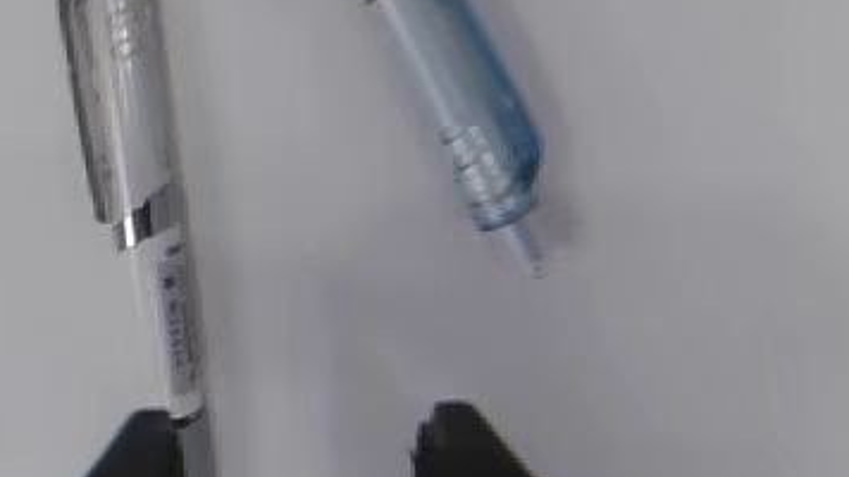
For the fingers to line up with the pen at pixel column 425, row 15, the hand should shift twenty-three millimetres right.
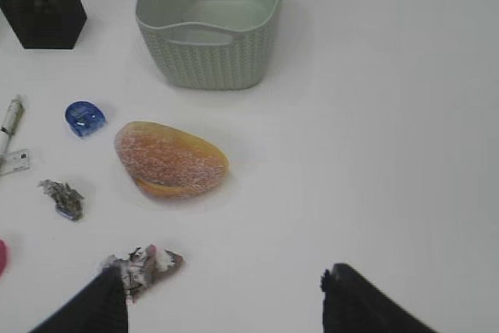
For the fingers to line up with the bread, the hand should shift forty-two millimetres left.
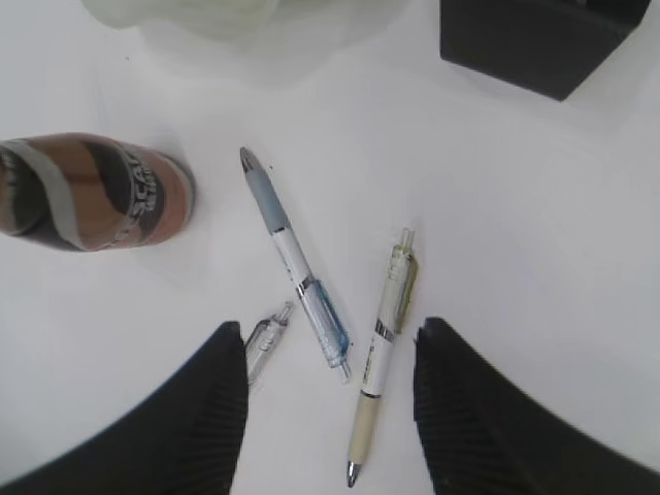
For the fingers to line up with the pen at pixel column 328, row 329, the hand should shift three millimetres right.
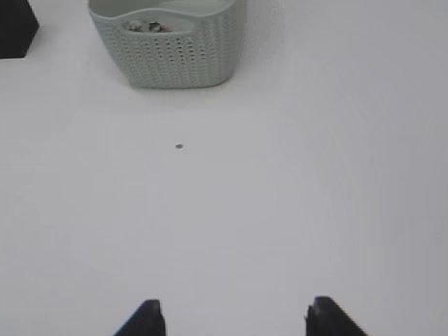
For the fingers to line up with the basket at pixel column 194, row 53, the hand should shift thirty-one millimetres left.
